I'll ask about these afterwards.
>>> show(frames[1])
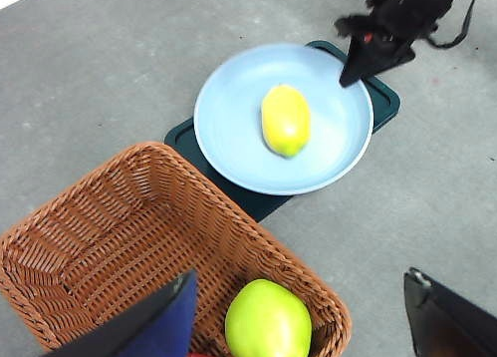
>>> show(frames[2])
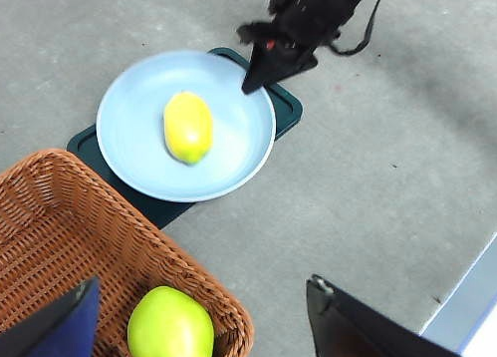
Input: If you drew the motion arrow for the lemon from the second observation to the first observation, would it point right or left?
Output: Right
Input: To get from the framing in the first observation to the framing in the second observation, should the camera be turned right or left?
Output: Right
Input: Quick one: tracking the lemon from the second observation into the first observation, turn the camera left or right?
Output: Right
